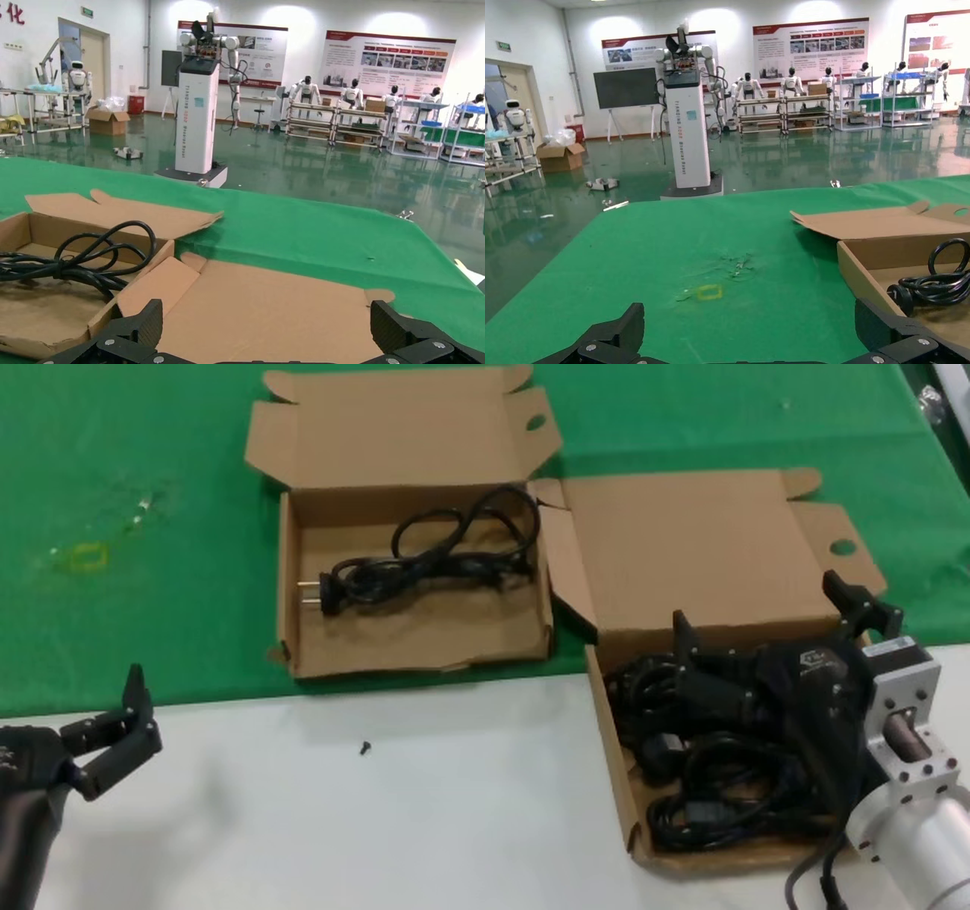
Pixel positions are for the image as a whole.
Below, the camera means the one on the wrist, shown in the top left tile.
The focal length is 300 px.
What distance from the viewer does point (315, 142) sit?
6139mm

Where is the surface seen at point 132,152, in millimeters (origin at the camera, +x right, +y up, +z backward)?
(-1490, 426, -3972)

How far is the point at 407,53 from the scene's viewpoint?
5.943m

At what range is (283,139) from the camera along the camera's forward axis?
19.704ft

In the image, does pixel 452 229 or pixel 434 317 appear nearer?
pixel 434 317

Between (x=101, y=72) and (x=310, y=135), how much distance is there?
4.618 meters

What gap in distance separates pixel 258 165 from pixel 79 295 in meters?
3.868

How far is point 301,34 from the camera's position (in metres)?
6.164

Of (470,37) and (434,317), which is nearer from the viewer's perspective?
(434,317)

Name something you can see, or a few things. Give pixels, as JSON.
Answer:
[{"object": "cord", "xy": [77, 262]}]

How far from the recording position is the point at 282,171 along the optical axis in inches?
158.65

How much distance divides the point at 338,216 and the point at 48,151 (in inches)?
167.01

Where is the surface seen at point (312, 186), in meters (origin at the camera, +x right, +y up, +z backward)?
(0.809, -0.037, -3.556)

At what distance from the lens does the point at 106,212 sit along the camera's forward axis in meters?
0.566

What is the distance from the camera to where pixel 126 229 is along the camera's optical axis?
451 mm

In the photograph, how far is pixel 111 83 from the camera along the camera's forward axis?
6.359 m

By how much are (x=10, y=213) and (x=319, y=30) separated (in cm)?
674.3

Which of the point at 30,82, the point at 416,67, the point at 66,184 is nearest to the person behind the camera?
the point at 66,184
